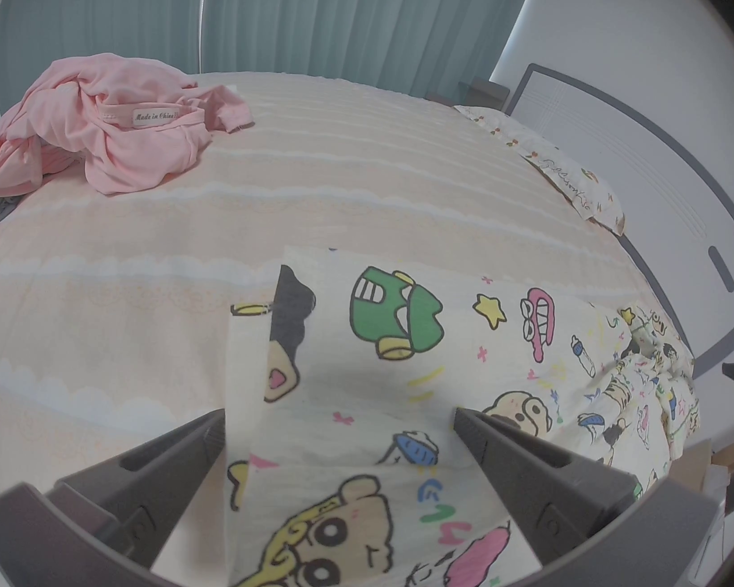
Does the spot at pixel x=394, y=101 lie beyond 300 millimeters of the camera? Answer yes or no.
yes
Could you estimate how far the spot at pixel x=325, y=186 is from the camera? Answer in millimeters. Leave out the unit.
177
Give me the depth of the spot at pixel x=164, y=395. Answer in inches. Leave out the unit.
2.6
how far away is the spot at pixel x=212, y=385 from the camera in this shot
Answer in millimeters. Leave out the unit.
76
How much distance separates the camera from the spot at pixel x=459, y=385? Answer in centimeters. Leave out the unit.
10.0
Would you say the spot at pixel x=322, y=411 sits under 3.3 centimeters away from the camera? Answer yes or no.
no
